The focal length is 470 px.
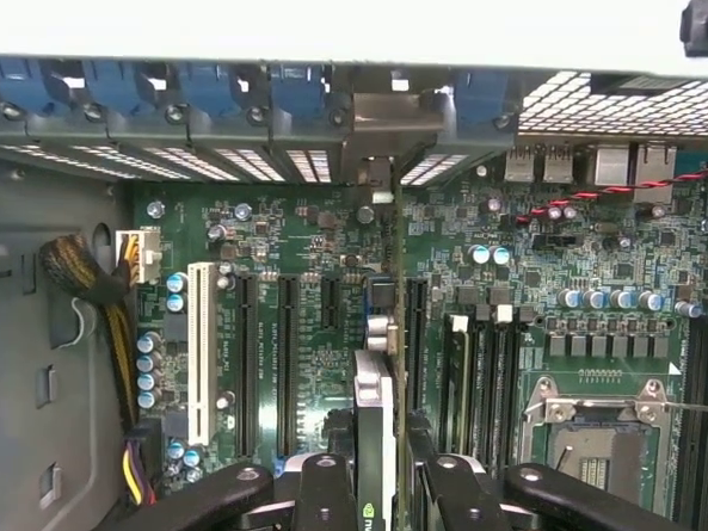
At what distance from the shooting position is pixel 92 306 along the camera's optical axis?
7.37 inches

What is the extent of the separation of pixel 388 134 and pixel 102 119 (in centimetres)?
7.2

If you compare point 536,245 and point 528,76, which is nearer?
point 528,76

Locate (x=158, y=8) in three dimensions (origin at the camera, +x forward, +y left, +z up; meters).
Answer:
(0.074, 0.031, 0.041)

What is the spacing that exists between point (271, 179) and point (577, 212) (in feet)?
0.487

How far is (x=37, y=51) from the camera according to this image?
0.075 m

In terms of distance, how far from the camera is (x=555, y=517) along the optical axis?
0.301 ft

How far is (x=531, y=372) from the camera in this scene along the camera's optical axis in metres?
0.235

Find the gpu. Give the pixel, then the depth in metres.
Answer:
(373, 438), 0.130 metres

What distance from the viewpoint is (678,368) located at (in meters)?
0.237

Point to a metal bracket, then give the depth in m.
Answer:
(376,146), 0.130 m

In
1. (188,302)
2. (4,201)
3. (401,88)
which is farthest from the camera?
(188,302)

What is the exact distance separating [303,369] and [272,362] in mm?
16

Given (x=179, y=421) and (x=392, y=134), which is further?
(x=179, y=421)

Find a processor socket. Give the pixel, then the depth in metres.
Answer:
[597,438], 0.235 metres

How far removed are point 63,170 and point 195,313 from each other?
0.081 meters

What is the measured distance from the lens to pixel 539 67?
0.254ft

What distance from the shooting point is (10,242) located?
0.151 meters

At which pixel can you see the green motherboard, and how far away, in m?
(305, 277), 0.229 m

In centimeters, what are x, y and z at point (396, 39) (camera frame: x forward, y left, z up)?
(7.6, -0.7, 3.6)

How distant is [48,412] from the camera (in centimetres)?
17.3
